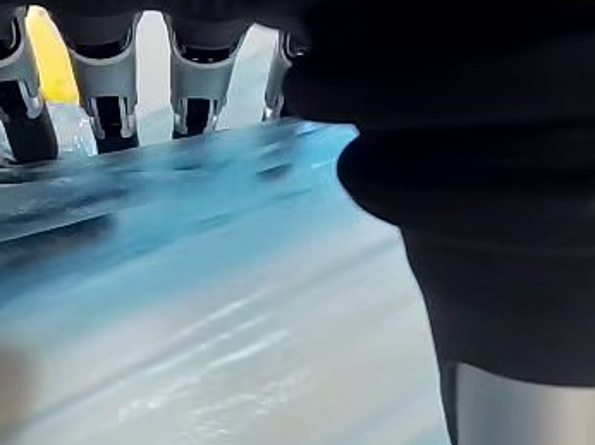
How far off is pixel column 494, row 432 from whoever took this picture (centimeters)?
About 6.9 cm.
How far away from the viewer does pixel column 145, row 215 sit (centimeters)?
About 13.0 cm.
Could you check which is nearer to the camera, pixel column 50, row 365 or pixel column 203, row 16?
Pixel column 203, row 16.
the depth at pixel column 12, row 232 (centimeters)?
About 11.2 cm.
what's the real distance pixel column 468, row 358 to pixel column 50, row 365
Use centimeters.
About 10.1 cm.
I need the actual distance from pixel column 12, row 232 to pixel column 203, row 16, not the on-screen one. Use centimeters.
About 7.3 cm.
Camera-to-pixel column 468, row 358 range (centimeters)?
About 6.5 cm.
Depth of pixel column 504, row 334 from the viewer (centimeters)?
About 5.9 cm.
